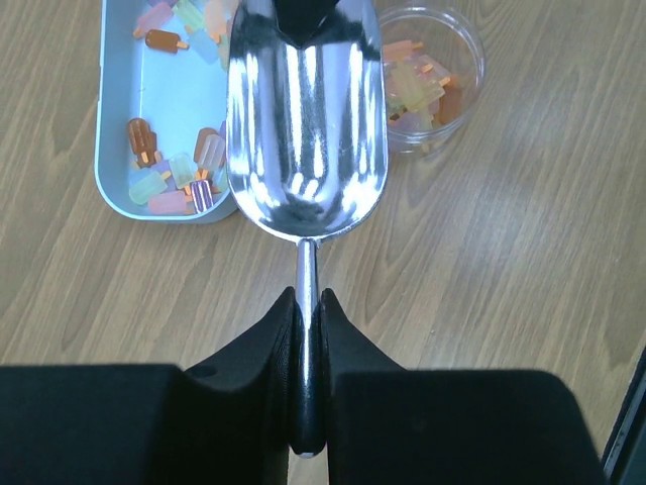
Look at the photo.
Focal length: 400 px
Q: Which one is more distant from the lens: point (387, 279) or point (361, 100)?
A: point (387, 279)
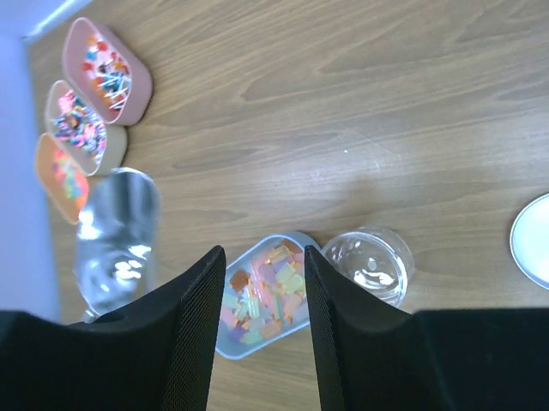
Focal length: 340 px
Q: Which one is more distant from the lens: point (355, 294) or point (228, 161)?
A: point (228, 161)
